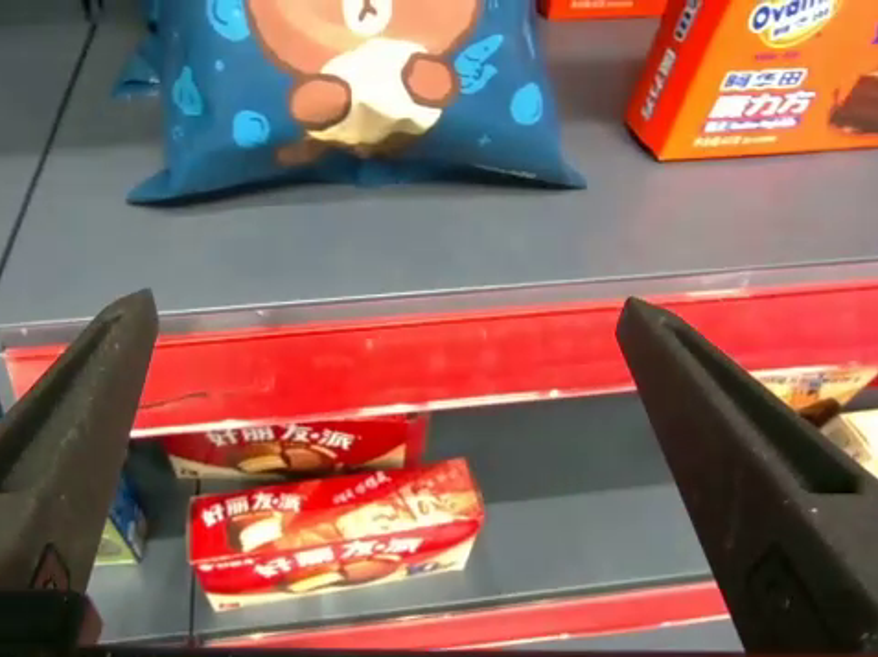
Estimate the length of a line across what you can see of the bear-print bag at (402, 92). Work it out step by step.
Actual size ≈ 15.2 cm
Edges: (162, 102), (549, 87)
Apparent size = √((549 - 162)² + (102 - 87)²) = 387 px
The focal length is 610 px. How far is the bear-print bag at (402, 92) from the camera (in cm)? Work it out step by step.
Depth = focal length × actual size / apparent size = 610 × 15.2 / 387 = 24.0 cm
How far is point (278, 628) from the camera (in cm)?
52.8
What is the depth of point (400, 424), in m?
0.544
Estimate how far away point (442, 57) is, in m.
0.218
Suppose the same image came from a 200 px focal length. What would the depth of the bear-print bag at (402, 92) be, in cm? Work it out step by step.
Depth = focal length × actual size / apparent size = 200 × 15.2 / 387 = 7.9 cm
